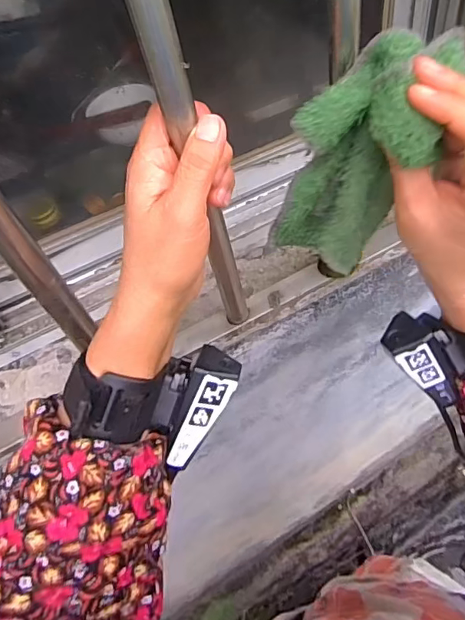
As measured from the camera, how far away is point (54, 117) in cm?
95.5

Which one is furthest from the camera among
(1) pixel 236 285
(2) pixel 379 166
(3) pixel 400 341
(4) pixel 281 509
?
(4) pixel 281 509

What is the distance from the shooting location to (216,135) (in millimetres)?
247

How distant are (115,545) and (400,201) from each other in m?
0.242

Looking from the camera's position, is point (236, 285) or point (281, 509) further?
point (281, 509)

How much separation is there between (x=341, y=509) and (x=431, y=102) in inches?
49.39

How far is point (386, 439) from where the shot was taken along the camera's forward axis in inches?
45.71

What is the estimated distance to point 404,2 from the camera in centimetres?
37.3

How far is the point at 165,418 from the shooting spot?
32.7cm

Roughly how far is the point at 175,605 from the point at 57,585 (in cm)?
91.0

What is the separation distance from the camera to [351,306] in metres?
0.515

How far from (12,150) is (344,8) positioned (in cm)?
87.1

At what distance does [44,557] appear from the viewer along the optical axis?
0.992ft

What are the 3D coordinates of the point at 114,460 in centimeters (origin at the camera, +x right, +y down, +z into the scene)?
(-5.8, 6.8, 29.5)

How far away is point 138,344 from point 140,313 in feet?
0.058

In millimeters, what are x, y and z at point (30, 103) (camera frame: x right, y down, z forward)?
(-401, -425, 924)

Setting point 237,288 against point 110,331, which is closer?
point 110,331

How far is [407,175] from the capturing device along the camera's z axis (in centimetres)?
25.9

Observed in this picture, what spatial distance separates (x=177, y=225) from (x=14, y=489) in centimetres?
16.7

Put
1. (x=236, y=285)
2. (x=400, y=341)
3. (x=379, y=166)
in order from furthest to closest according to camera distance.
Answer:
(x=236, y=285), (x=400, y=341), (x=379, y=166)

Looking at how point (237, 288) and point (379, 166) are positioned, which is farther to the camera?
point (237, 288)

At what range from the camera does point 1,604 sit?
30.5cm

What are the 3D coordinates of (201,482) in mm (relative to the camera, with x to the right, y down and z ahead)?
(-31, 197, 723)
